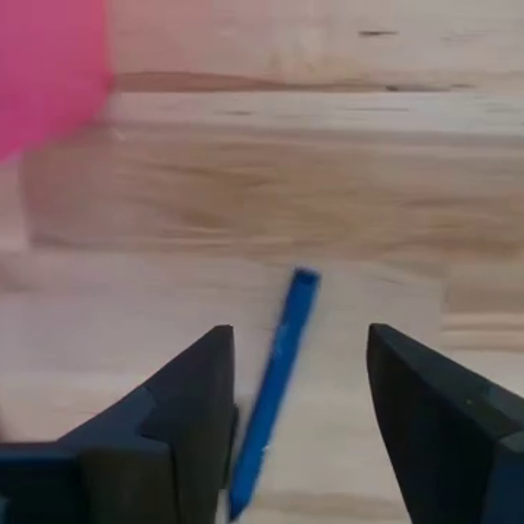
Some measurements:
Q1. In the picture from the camera on the wrist, what's the up/down difference between the blue pen @ x=275, y=363 and the gripper's direction line (meters)?
A1. down 0.021 metres

Q2. Report the distance the blue pen @ x=275, y=363 lies ahead of the fingertips along the gripper's heading. In meters, please.
A2. 0.025 metres

Q3. Find the left/right offset of the blue pen @ x=275, y=363 relative to the tips of the gripper. In meters, please.
A3. left 0.006 metres

